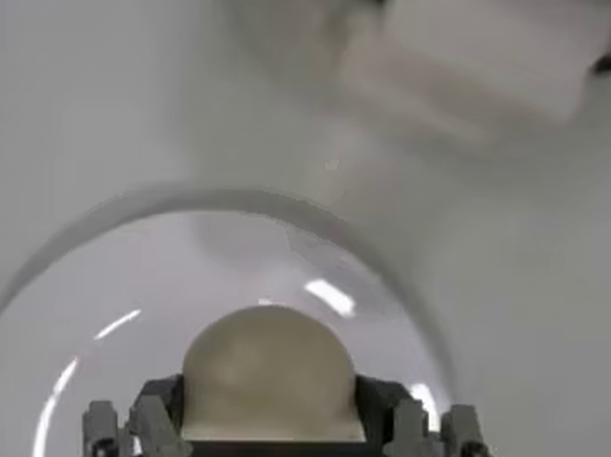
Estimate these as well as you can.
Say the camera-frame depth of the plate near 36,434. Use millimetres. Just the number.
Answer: 321
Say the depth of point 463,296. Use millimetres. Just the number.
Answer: 413
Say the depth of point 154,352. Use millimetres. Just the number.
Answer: 344
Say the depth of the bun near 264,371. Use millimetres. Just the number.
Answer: 183
